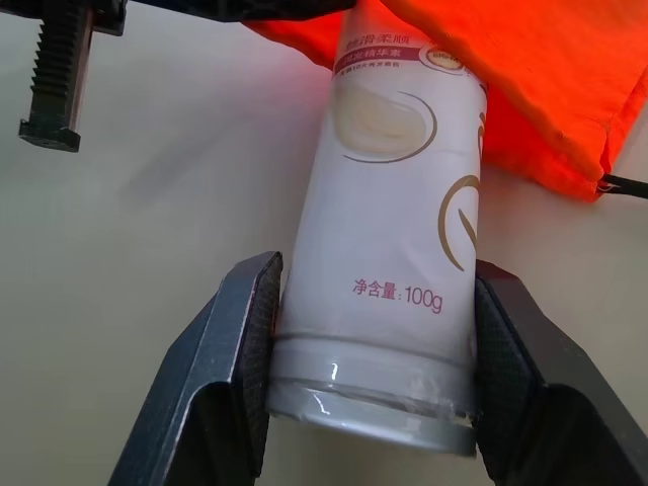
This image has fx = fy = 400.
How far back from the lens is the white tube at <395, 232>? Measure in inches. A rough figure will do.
3 inches
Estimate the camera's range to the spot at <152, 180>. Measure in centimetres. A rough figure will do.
14 centimetres
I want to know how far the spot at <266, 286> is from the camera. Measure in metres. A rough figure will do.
0.08 metres
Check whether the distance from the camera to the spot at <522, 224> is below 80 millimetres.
No
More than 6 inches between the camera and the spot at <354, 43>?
No
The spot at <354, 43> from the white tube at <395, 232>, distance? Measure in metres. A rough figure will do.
0.06 metres
